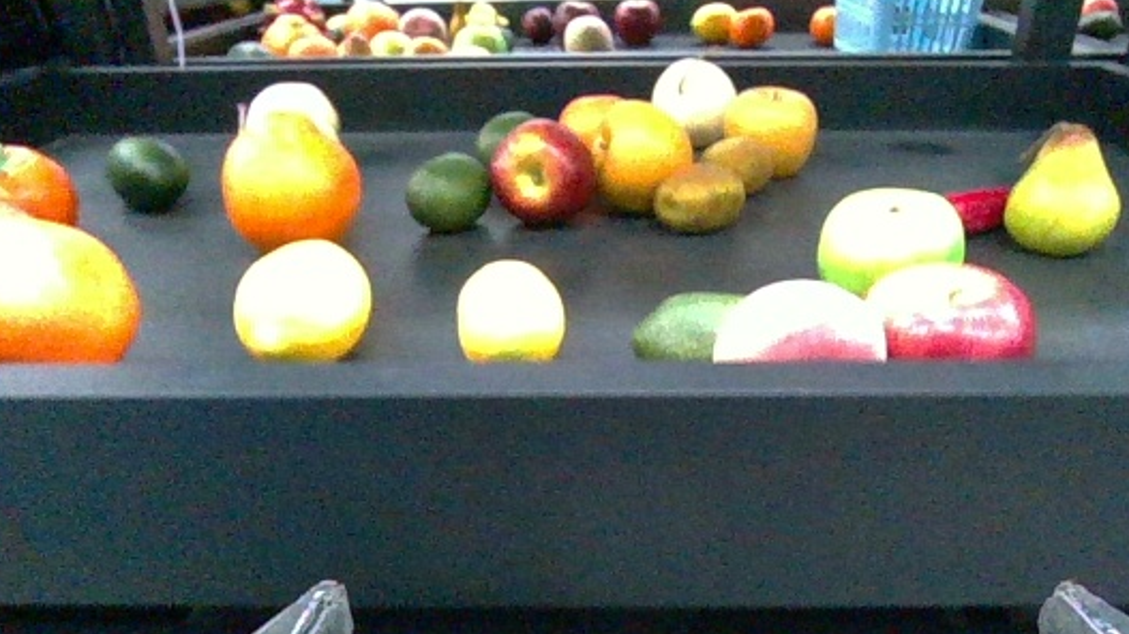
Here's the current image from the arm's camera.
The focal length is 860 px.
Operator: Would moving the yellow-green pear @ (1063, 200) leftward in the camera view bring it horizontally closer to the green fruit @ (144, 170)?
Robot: yes
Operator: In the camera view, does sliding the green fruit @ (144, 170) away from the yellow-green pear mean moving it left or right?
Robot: left
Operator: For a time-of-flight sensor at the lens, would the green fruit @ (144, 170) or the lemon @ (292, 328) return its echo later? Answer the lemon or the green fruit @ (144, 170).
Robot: the green fruit
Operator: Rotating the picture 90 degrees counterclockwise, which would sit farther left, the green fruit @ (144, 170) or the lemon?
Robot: the green fruit
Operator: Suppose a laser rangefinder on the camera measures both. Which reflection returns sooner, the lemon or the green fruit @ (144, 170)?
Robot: the lemon
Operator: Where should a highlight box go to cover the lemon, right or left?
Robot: left
